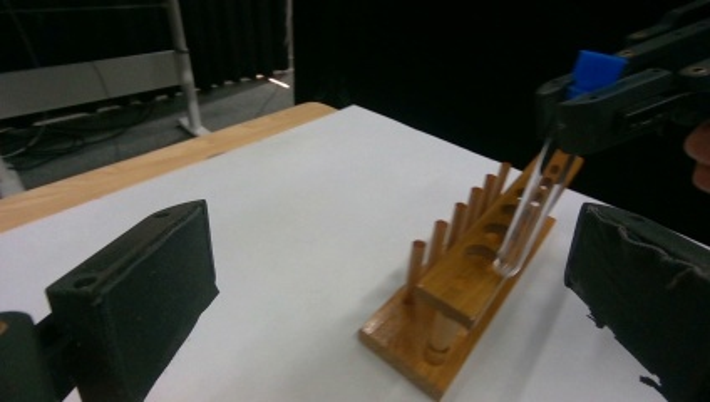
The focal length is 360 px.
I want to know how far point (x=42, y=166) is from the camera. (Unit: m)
I'd estimate 1.475m.
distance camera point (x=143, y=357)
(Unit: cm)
The depth is 6.3cm.
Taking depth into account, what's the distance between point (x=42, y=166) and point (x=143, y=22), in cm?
Around 83.3cm.
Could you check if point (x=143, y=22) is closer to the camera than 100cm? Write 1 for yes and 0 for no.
0
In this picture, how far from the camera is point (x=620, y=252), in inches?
Estimated at 2.7in.
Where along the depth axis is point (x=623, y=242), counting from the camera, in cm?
6.9cm from the camera.
